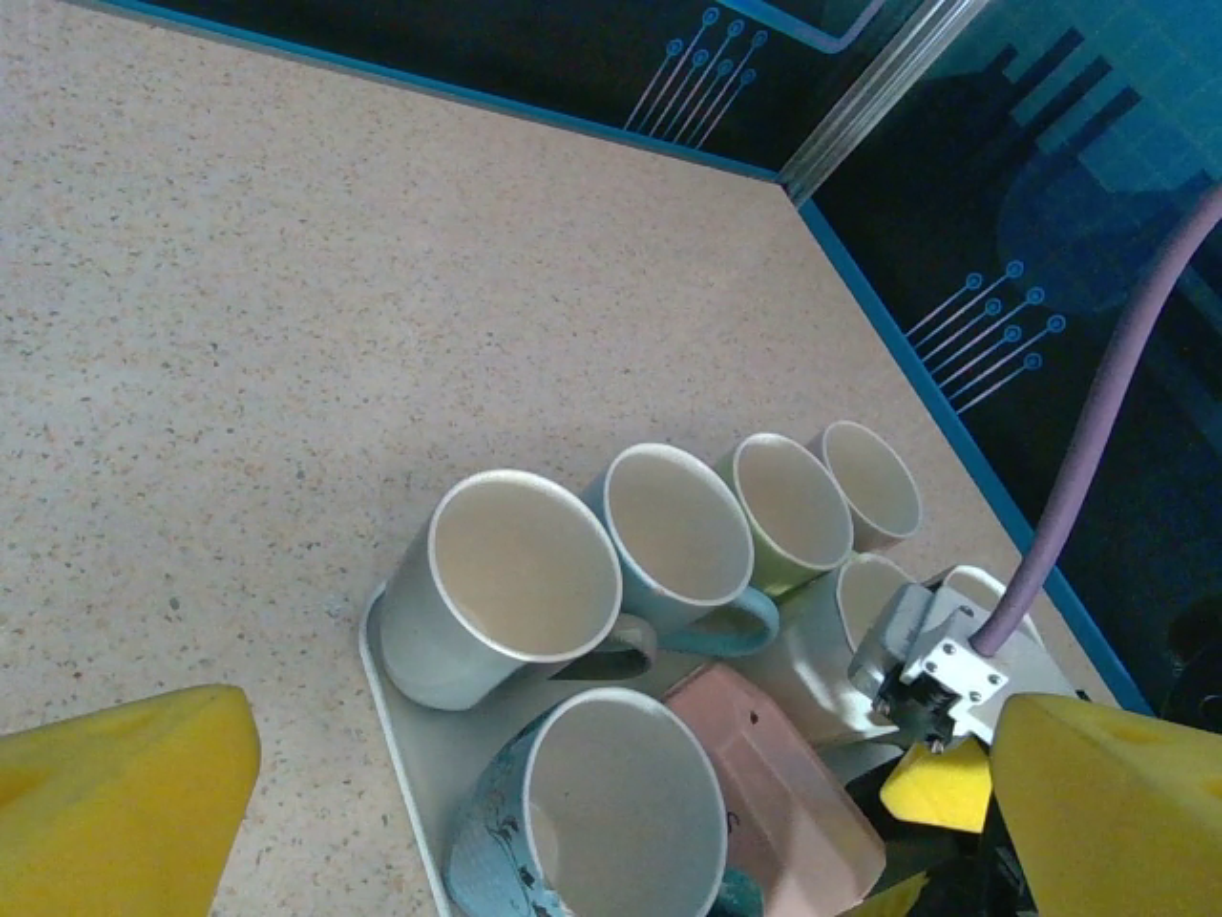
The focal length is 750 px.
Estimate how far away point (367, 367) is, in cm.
42.6
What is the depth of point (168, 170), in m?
0.427
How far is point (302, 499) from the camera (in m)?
0.361
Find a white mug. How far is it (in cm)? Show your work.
Location: (506, 583)
Edges: (378, 626), (609, 540)
Apparent span = sqrt((609 - 378)**2 + (626 - 540)**2) = 246 px
True span ~ 10.2 cm
Depth = focal length * true span / apparent span = 750 * 10.2 / 246 = 31.1 cm
